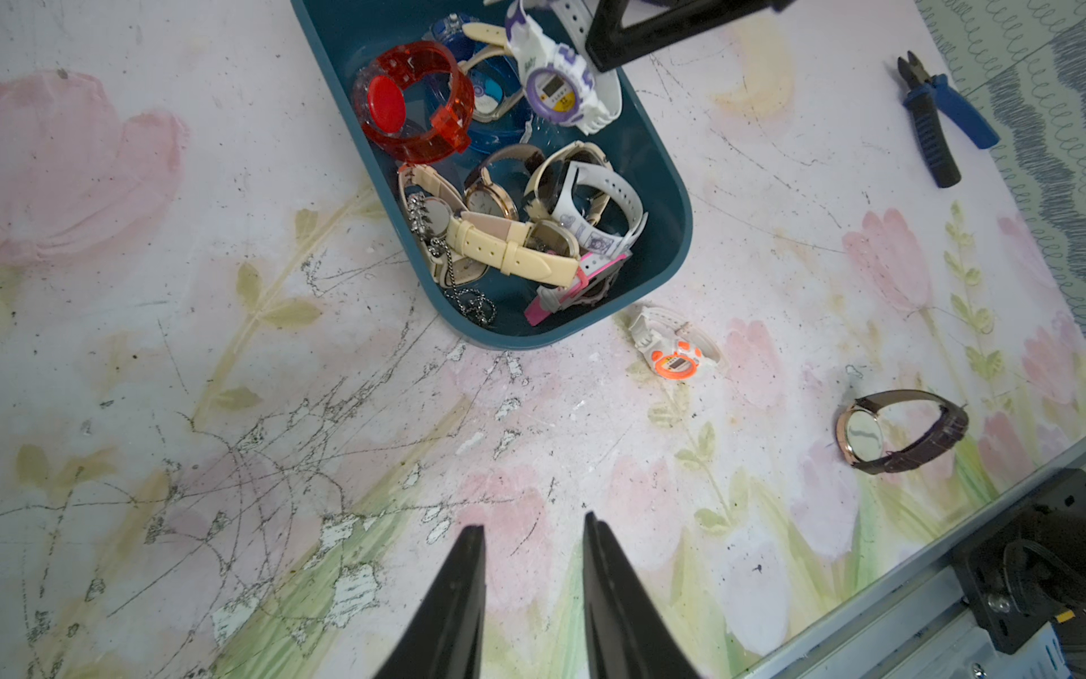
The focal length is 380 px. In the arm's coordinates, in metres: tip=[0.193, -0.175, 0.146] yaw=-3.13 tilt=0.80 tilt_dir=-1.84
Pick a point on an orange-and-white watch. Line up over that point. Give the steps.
Orange-and-white watch: at (675, 359)
Going straight down, the gripper lands at: (472, 493)
Offset right in the picture ≈ 0.127 m
Offset up in the picture ≈ 0.076 m
Picture right, in the arm's axes = (cos(yaw), sin(yaw)) = (cos(-3.13), sin(-3.13)) = (-1.000, -0.012)
Picture up, in the arm's axes = (-sin(yaw), cos(yaw)) = (0.012, -1.000)
Move = offset right · picture right + offset up · picture up = 0.127 · (-1.000, -0.012) + 0.076 · (0.012, -1.000) = (-0.126, -0.078) m
Goal = tip + move = (0.193, -0.175) + (-0.126, -0.078) = (0.067, -0.253) m
Length of the move = √((-0.126)² + (-0.078)²) = 0.148 m
Already lined up (within 0.02 m)? 0.148 ≥ 0.02, so no
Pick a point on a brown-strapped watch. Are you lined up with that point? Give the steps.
Brown-strapped watch: at (899, 432)
Going straight down, the gripper lands at: (472, 493)
Offset right in the picture ≈ 0.354 m
Offset up in the picture ≈ 0.034 m
Picture right, in the arm's axes = (cos(yaw), sin(yaw)) = (cos(-3.13), sin(-3.13)) = (-1.000, -0.012)
Picture up, in the arm's axes = (-sin(yaw), cos(yaw)) = (0.012, -1.000)
Move = offset right · picture right + offset up · picture up = 0.354 · (-1.000, -0.012) + 0.034 · (0.012, -1.000) = (-0.354, -0.038) m
Goal = tip + move = (0.193, -0.175) + (-0.354, -0.038) = (-0.161, -0.213) m
Length of the move = √((-0.354)² + (-0.038)²) = 0.356 m
Lined up (within 0.02 m)? 0.356 ≥ 0.02, so no
